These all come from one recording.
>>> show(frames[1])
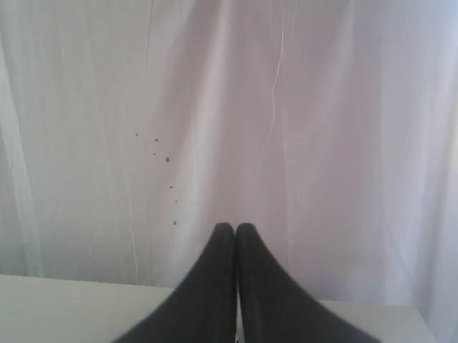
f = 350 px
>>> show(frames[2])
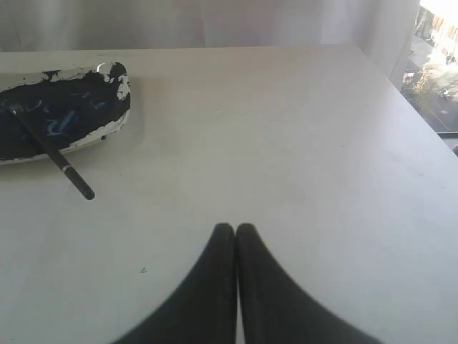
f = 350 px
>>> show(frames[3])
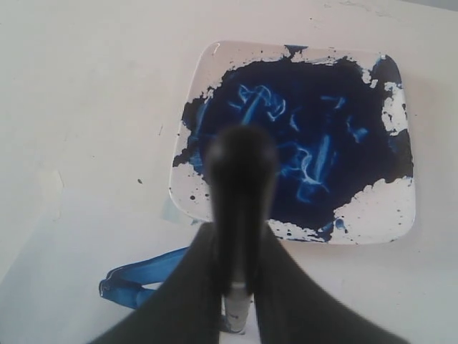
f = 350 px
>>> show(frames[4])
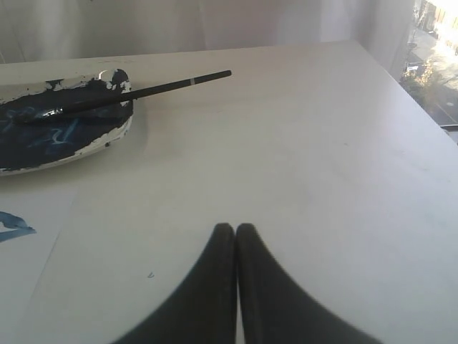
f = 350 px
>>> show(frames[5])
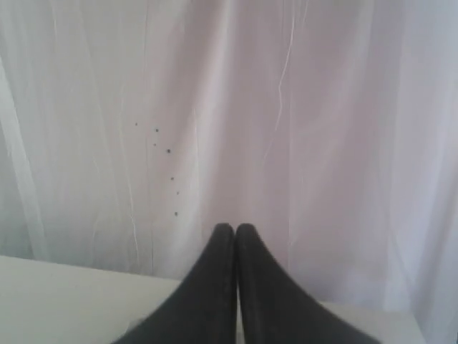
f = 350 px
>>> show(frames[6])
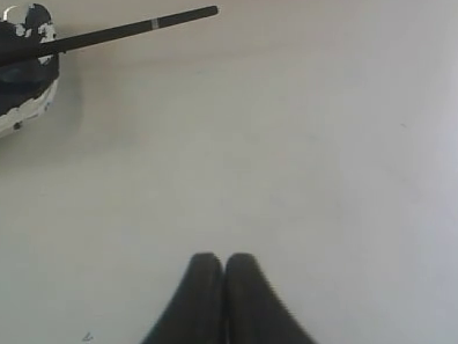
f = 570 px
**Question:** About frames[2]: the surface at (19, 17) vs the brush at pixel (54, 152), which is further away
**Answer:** The surface at (19, 17).

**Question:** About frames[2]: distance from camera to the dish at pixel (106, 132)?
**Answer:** 422 mm.

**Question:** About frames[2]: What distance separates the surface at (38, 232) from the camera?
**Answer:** 325 mm.

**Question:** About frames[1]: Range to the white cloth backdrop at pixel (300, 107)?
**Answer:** 882 mm.

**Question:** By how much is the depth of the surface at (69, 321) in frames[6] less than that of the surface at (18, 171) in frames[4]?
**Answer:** 100 mm.

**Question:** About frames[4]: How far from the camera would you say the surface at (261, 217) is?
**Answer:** 338 mm.

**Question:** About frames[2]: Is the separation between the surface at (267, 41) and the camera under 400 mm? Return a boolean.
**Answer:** False

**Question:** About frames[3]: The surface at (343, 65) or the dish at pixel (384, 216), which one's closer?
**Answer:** The dish at pixel (384, 216).

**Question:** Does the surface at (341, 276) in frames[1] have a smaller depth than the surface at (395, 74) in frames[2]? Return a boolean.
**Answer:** False

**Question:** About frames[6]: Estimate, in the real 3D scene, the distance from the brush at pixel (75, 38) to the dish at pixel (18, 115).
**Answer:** 100 mm.

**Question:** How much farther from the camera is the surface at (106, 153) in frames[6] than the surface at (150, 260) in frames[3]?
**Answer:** 82 mm.

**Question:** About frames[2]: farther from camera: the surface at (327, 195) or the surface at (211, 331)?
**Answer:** The surface at (327, 195).

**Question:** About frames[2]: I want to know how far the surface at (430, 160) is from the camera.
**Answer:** 403 mm.

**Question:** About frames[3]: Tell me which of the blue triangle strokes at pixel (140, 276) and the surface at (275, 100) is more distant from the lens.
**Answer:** The surface at (275, 100).

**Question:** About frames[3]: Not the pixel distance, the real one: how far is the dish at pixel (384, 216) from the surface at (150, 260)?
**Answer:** 224 mm.

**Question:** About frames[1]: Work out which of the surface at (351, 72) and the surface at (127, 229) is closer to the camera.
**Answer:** The surface at (351, 72).

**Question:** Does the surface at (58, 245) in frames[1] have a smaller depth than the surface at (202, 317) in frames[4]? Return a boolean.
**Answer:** False

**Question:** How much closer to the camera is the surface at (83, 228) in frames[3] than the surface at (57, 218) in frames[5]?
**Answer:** 778 mm.

